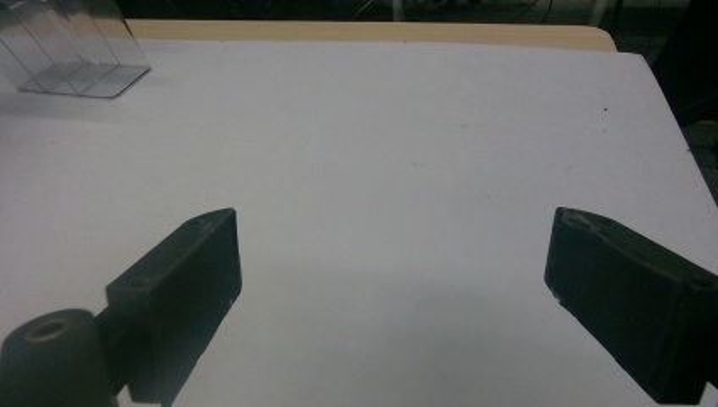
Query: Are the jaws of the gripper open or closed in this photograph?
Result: The jaws of the gripper are open.
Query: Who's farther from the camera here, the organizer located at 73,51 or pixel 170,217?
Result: organizer located at 73,51
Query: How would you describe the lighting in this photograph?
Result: The lighting is rather dim, and the image appears somewhat dull and grainy.
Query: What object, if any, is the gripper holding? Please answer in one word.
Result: Nothing
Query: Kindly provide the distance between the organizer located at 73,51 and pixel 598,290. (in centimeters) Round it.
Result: 40
